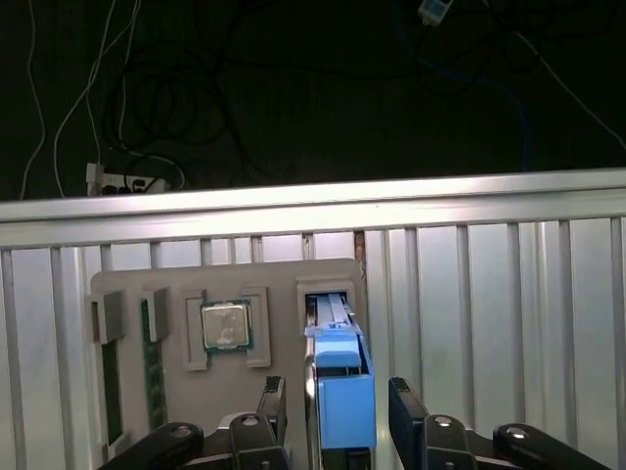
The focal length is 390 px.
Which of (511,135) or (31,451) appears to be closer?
(31,451)

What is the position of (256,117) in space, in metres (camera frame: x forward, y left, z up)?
(1.123, 0.163, 0.358)

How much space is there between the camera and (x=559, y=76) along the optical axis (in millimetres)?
1118

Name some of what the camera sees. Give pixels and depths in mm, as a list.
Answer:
- grey holder (265, 279): 292 mm
- processor chip (225, 325): 282 mm
- disk (343, 406): 142 mm

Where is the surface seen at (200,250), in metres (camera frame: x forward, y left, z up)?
(0.301, 0.088, -0.008)

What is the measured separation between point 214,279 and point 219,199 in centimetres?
6.2

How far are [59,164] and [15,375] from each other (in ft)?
3.44

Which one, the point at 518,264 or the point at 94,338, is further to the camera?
the point at 518,264

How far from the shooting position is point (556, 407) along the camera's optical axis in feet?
0.99

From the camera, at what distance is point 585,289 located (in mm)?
299

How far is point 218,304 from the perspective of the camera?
0.926 feet

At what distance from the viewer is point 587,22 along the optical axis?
3.643 feet

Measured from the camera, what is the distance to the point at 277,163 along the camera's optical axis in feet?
3.69

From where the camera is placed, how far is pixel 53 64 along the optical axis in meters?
1.15

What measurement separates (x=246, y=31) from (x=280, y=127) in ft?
0.96

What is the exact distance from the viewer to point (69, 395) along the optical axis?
1.000ft

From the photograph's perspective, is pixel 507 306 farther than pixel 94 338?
Yes

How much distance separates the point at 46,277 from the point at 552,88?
131.1 centimetres
